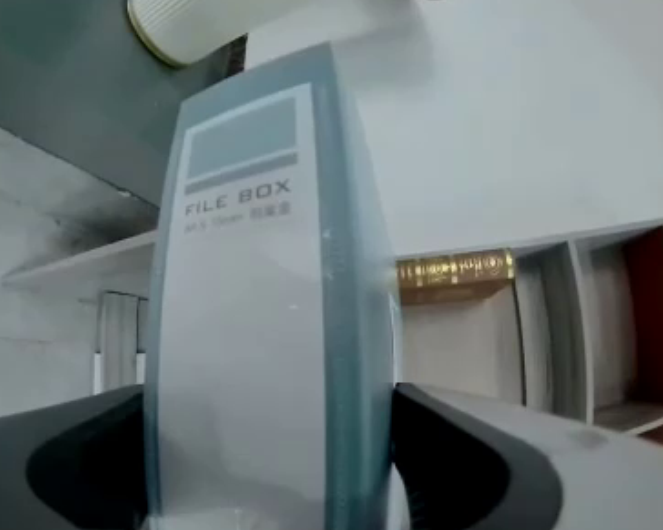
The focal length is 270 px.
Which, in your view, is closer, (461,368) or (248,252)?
(248,252)

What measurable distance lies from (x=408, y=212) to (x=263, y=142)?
0.547m

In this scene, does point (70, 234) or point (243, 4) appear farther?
point (70, 234)

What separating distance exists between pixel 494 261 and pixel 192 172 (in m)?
0.398

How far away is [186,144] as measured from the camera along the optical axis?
8.6 cm

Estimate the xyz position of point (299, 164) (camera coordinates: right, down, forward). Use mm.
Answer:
(-8, -28, 74)

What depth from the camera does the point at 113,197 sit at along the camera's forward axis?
0.445m

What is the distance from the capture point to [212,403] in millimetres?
62

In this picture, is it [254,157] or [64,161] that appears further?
[64,161]

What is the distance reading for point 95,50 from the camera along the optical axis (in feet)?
1.139

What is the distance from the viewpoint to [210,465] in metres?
0.058

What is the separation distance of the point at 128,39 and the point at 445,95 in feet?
2.599

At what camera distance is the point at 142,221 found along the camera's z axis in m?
0.559

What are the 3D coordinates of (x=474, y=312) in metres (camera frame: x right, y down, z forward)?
(0.267, 0.087, 0.494)

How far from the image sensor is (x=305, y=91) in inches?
3.16

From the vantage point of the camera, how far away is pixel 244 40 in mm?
919

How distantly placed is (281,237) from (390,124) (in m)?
0.690

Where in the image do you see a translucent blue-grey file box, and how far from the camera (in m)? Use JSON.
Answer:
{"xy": [270, 346], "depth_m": 0.064}
